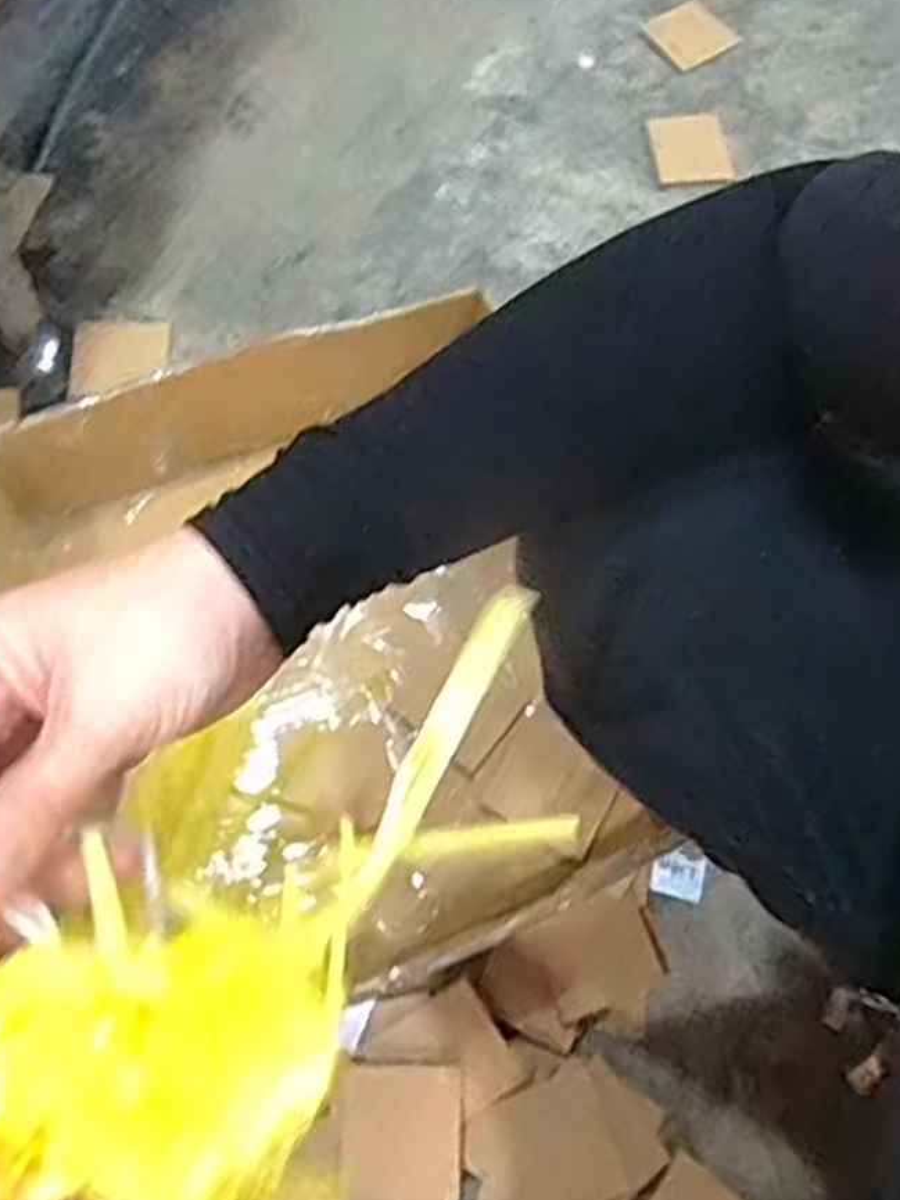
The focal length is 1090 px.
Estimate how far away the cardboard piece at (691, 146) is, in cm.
95.4
